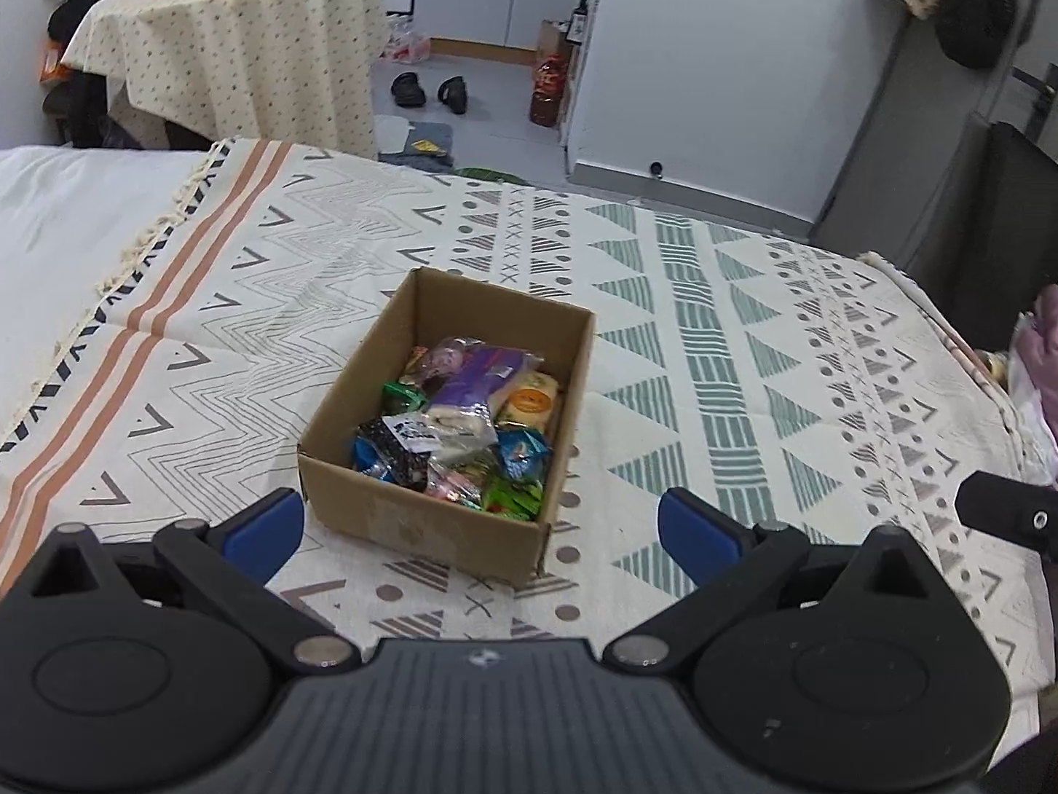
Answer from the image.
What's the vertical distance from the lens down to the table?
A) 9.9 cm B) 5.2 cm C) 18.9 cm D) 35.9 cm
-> D
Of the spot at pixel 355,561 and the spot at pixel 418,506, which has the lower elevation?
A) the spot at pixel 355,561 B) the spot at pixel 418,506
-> A
